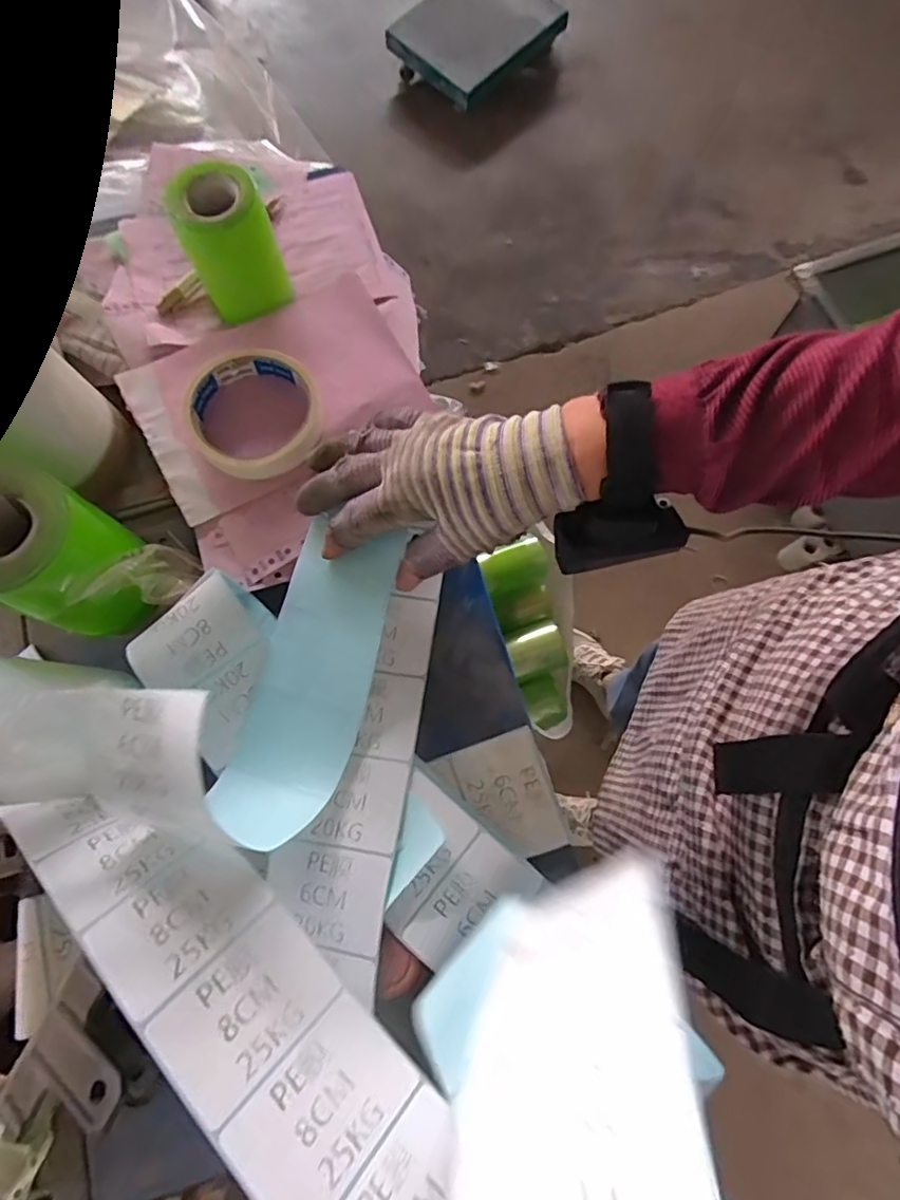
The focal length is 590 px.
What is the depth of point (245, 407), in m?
0.39
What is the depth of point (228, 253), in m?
0.38
